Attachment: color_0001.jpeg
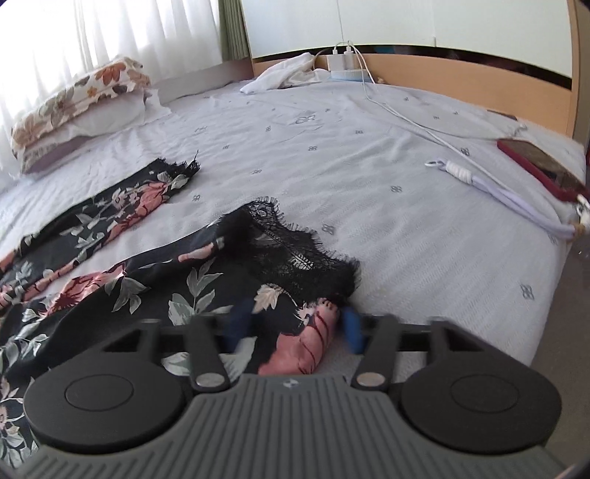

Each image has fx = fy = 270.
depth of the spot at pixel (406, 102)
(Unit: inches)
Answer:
20
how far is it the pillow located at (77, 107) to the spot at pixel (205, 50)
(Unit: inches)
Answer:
34
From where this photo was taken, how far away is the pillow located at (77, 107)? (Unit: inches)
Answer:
31
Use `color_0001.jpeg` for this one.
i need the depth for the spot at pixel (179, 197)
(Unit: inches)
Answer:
13
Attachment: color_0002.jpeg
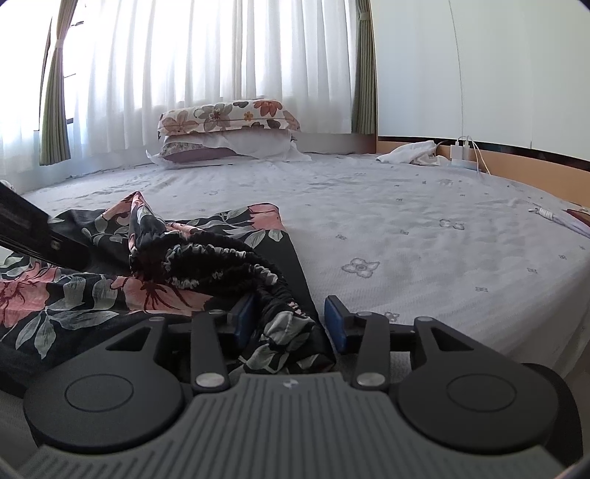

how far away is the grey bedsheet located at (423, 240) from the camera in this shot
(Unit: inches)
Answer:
11
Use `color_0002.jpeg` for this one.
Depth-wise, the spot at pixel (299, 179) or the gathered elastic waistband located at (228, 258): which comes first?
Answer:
gathered elastic waistband located at (228, 258)
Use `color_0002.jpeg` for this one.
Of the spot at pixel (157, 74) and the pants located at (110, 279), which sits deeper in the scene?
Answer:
spot at pixel (157, 74)
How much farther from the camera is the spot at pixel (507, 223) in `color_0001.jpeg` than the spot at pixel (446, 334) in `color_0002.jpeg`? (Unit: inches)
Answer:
4
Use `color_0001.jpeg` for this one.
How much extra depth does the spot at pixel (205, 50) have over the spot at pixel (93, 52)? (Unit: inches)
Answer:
14
